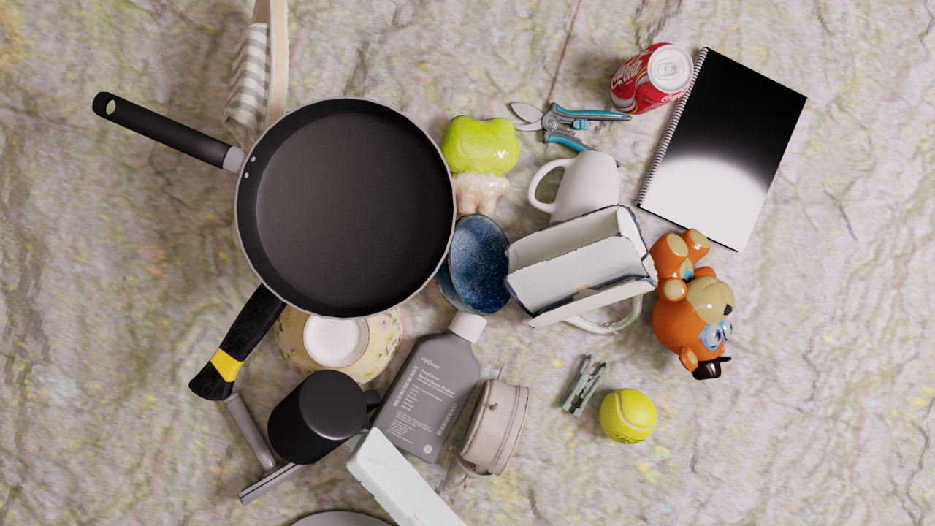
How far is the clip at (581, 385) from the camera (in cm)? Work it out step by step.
Endpoints: (592, 355), (563, 411)
True size: about 7.6 cm
Size in pixels = sqrt((592 - 563)^2 + (411 - 355)^2) = 63 px
Focal length: about 670 px
Distance from the camera = focal length * true size / size in pixels = 670 * 7.6 / 63 = 80.8 cm
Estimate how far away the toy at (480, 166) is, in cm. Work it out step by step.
Endpoints: (461, 115), (461, 216)
True size: about 11.6 cm
Size in pixels = 216 - 115 = 101 px
Distance from the camera = focal length * true size / size in pixels = 670 * 11.6 / 101 = 77.0 cm
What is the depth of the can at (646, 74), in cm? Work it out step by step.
Endpoints: (613, 103), (689, 55)
True size: about 10.2 cm
Size in pixels = sqrt((689 - 613)^2 + (103 - 55)^2) = 90 px
Distance from the camera = focal length * true size / size in pixels = 670 * 10.2 / 90 = 75.9 cm
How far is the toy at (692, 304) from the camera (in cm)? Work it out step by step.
Endpoints: (693, 228), (696, 379)
True size: about 17.6 cm
Size in pixels = sqrt((696 - 693)^2 + (379 - 228)^2) = 151 px
Distance from the camera = focal length * true size / size in pixels = 670 * 17.6 / 151 = 78.1 cm
